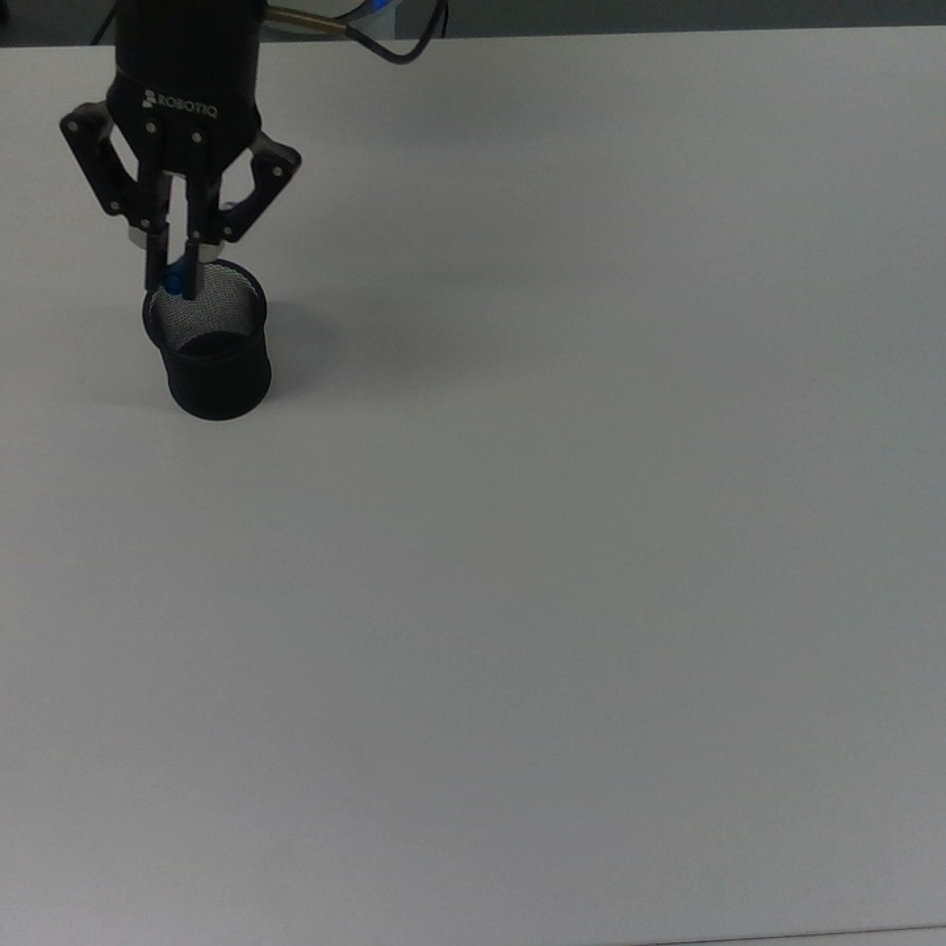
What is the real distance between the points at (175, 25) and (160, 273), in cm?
16.1
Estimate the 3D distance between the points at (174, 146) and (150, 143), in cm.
1.3
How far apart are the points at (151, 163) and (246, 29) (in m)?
0.092
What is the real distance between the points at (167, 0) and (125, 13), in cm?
2.8
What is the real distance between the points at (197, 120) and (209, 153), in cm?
1.8
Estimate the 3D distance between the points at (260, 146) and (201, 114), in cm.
3.5
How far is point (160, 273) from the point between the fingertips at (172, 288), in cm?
1.1
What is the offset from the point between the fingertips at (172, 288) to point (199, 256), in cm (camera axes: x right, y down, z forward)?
2.0, -1.5, -2.1
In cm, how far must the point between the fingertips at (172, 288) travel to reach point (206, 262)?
3.3
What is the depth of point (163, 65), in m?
0.592
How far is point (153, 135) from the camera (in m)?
0.631
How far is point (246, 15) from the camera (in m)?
0.593
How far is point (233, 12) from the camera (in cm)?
58.7
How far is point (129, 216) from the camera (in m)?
0.672
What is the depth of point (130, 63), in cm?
60.0
